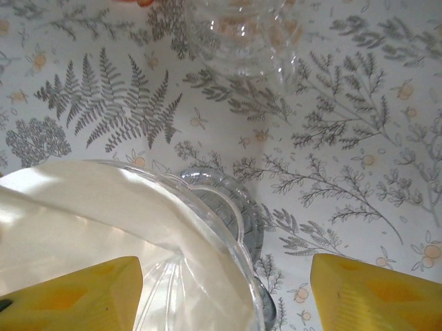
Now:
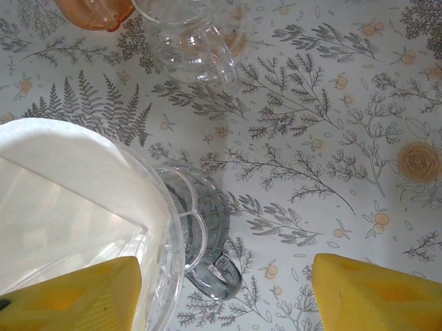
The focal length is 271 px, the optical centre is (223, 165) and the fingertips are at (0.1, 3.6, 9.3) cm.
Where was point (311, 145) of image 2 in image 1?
[361, 160]
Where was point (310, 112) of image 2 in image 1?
[365, 122]
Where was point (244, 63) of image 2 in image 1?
[294, 57]
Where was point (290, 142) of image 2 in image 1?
[338, 155]
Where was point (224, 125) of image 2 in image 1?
[264, 128]
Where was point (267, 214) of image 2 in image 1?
[303, 232]
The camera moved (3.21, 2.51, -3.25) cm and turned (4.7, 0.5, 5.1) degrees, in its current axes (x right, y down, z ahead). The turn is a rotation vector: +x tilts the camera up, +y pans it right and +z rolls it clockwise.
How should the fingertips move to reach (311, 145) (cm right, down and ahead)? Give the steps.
Same point in image 1: (361, 160)
Lens distortion: small
With the camera's turn undone = (361, 160) rotated by (-4.7, -0.5, -5.1) degrees = (358, 170)
Parallax in x = 358 − 311 = 47 px
Pixels from centre = 358 − 223 = 135 px
Depth = (focal length × move right − pixels from centre × move ahead) ÷ parallax = (271 × 3.21 − 135 × (-3.25)) ÷ 47 = (869.91 − (-438.75)) ÷ 47 = 1308.66 ÷ 47 = 27.8 cm
Right of the camera = (x − centre x) × depth ÷ focal length = (311 − 223) × 27.8 ÷ 271 = 9.0 cm
Down from the camera = (y − centre y) × depth ÷ focal length = (145 − 165) × 27.8 ÷ 271 = -2.1 cm
Offset = (right, down, depth) − fingertips = (9.0, -2.1, 27.8) − (0.1, 3.6, 9.3) = (8.9, -5.7, 18.5) cm
Between the fingers? no
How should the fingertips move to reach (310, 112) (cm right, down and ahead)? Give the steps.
Same point in image 1: (365, 122)
Lens distortion: small
With the camera's turn undone = (365, 122) rotated by (-4.7, -0.5, -5.1) degrees = (357, 133)
Parallax in x = 357 − 310 = 47 px
Pixels from centre = 357 − 223 = 134 px
Depth = (focal length × move right − pixels from centre × move ahead) ÷ parallax = (271 × 3.21 − 134 × (-3.25)) ÷ 47 = (869.91 − (-435.5)) ÷ 47 = 1305.41 ÷ 47 = 27.8 cm
Right of the camera = (x − centre x) × depth ÷ focal length = (310 − 223) × 27.8 ÷ 271 = 8.9 cm
Down from the camera = (y − centre y) × depth ÷ focal length = (112 − 165) × 27.8 ÷ 271 = -5.4 cm
Offset = (right, down, depth) − fingertips = (8.9, -5.4, 27.8) − (0.1, 3.6, 9.3) = (8.8, -9.0, 18.5) cm
Between the fingers? no
